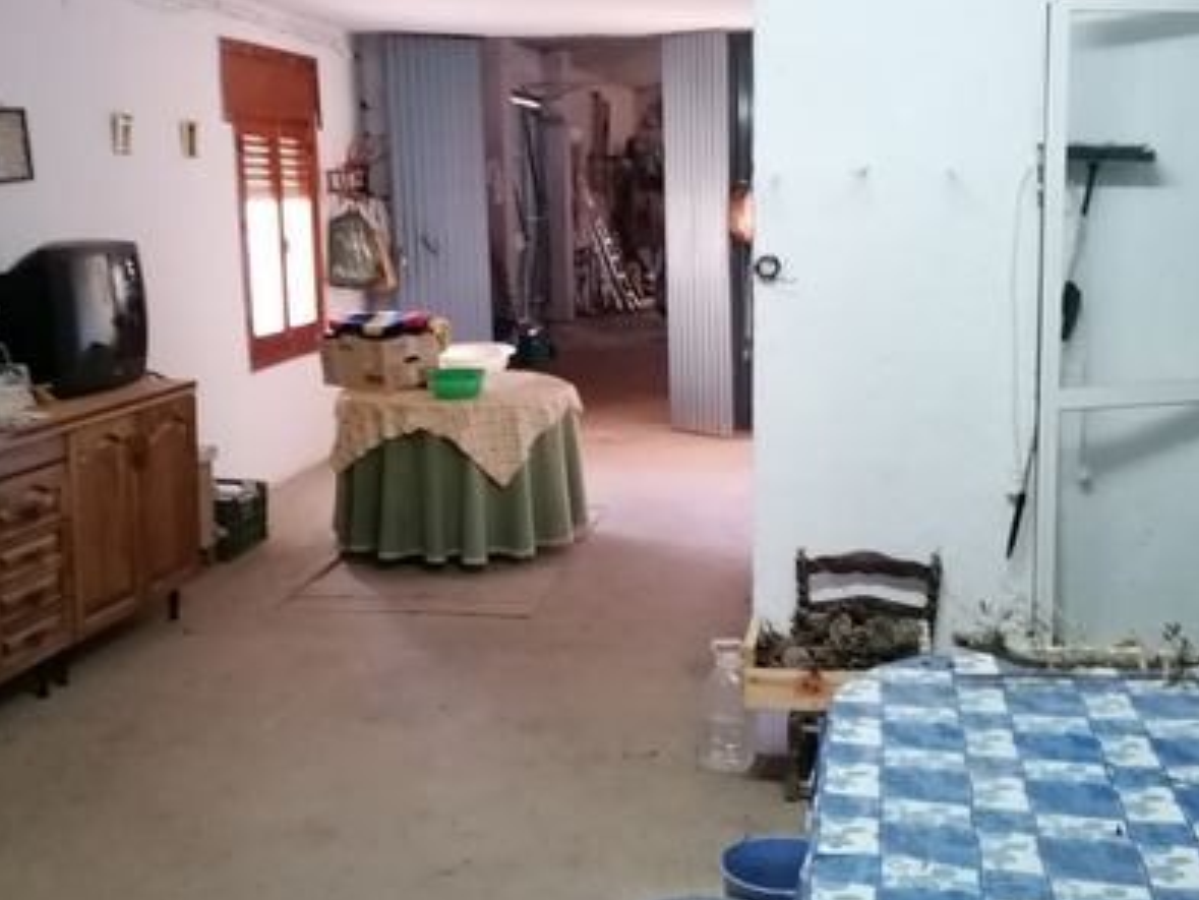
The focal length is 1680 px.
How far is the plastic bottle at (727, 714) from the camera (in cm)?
462.2
